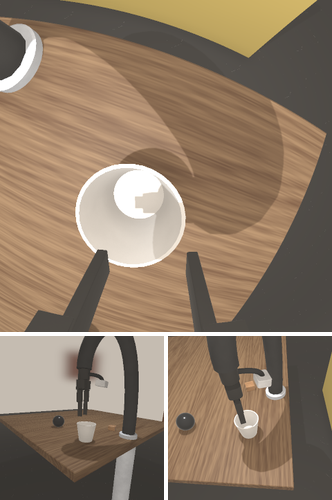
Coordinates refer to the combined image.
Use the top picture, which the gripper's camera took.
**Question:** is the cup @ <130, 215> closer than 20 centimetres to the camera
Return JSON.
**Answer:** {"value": false}

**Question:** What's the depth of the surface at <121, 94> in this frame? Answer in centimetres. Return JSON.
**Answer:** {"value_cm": 22.8}

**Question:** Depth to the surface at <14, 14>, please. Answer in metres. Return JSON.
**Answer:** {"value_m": 0.736}

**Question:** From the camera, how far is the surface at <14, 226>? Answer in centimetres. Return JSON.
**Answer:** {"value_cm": 24.7}

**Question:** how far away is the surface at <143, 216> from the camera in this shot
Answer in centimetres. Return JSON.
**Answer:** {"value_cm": 24.2}

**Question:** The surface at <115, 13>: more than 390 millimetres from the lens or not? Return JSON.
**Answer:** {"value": true}

